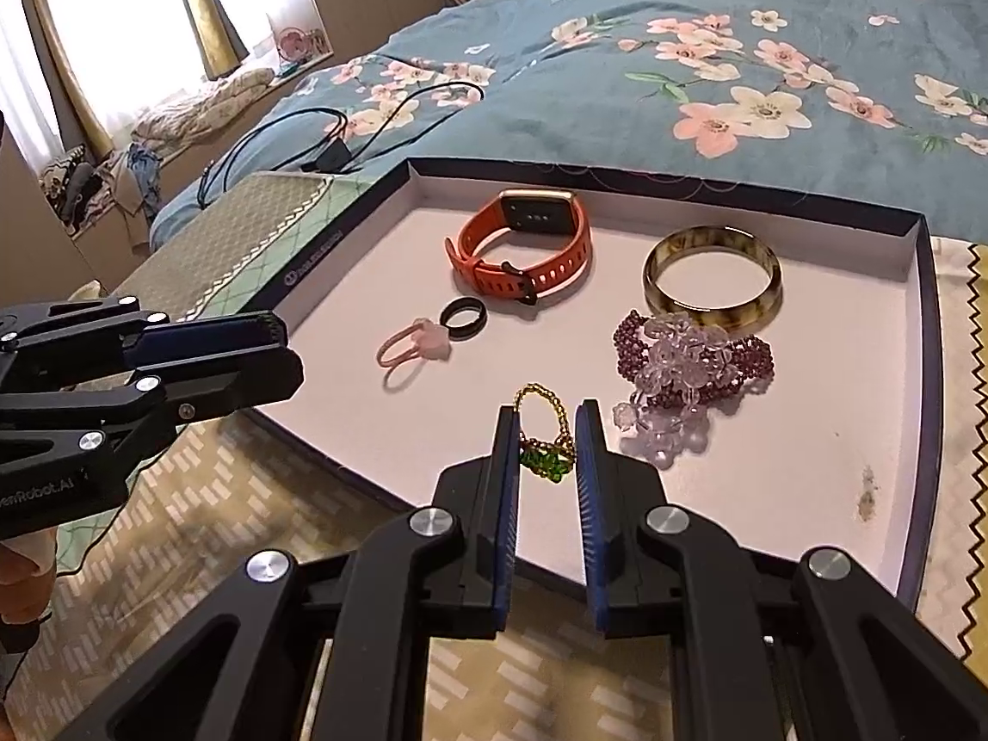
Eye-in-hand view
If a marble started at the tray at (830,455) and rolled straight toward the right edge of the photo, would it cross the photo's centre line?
No
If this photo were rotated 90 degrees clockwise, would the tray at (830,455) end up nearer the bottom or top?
Bottom
